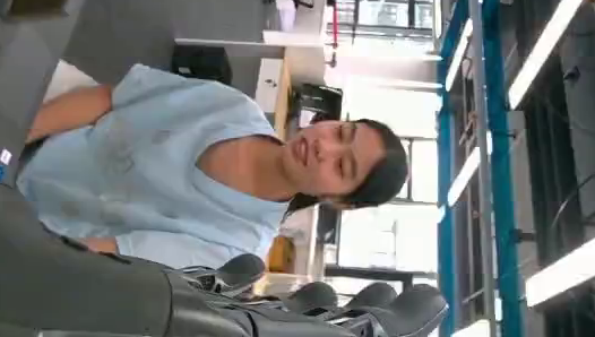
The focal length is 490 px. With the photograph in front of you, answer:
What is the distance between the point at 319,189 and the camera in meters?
0.899

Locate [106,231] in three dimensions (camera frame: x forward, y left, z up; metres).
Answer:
(0.930, 0.354, -0.117)

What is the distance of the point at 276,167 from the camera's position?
3.087 feet

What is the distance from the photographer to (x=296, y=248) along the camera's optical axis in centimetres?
273.4

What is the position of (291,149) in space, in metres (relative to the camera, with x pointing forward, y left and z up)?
(0.918, 0.011, 0.035)

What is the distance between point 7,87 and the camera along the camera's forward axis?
583 mm

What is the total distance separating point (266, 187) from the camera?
0.946 metres

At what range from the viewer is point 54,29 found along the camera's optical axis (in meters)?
0.664

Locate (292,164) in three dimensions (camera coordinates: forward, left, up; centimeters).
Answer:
(91.1, 0.8, 0.8)

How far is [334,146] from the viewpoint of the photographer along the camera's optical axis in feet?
2.884

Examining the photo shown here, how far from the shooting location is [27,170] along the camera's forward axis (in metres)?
0.964

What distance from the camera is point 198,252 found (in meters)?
0.901
